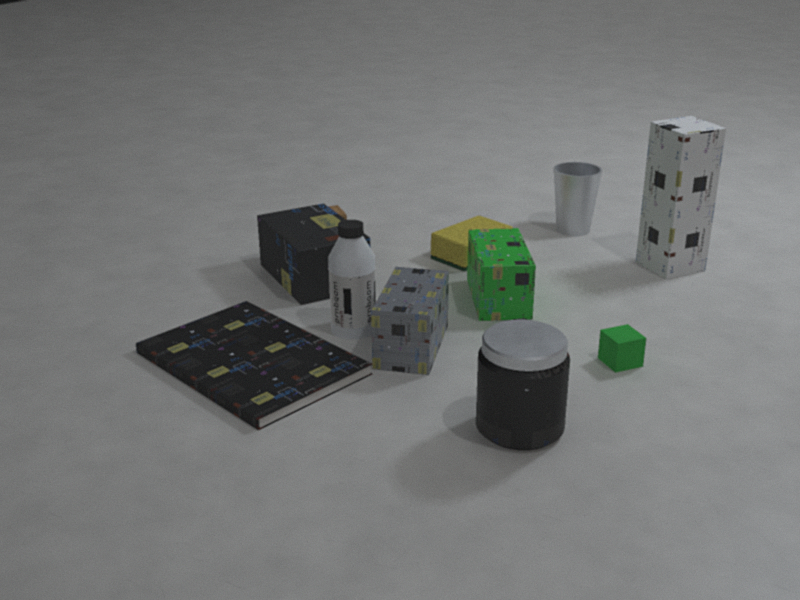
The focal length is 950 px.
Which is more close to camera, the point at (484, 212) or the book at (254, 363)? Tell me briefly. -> Going with the book at (254, 363).
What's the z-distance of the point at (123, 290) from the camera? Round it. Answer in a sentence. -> The point at (123, 290) sits about 4ft away.
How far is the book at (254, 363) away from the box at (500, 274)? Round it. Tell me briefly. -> 1ft or so.
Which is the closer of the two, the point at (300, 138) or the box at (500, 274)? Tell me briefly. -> Closer: the box at (500, 274)
